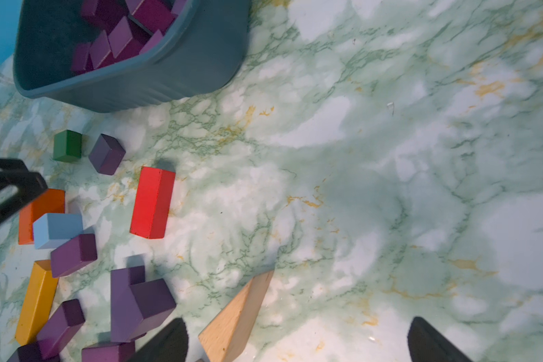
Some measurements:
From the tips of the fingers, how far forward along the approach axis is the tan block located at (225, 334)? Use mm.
32 mm.
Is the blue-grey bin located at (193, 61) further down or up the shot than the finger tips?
Up.
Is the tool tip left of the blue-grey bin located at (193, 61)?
No.
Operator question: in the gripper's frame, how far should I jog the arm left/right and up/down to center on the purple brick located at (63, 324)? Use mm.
237 mm to the left and 125 mm down.
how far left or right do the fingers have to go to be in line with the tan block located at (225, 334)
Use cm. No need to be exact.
4 cm to the left.
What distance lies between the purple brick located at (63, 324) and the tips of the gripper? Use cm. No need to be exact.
28 cm.
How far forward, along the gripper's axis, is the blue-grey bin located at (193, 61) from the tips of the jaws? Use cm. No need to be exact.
12 cm.
